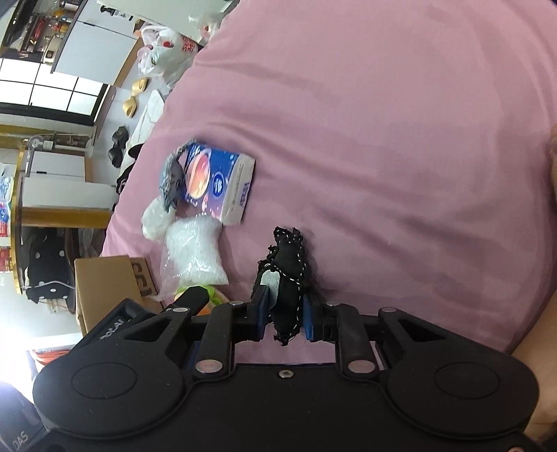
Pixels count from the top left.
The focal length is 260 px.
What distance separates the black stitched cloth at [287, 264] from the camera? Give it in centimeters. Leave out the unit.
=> 13.7
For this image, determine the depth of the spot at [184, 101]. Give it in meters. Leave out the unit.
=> 0.249
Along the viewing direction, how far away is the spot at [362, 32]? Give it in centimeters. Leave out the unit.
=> 13.1
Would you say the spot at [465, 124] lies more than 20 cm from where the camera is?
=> nope
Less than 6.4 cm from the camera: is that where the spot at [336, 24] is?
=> nope
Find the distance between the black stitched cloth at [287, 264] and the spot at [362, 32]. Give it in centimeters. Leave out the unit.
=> 15.9
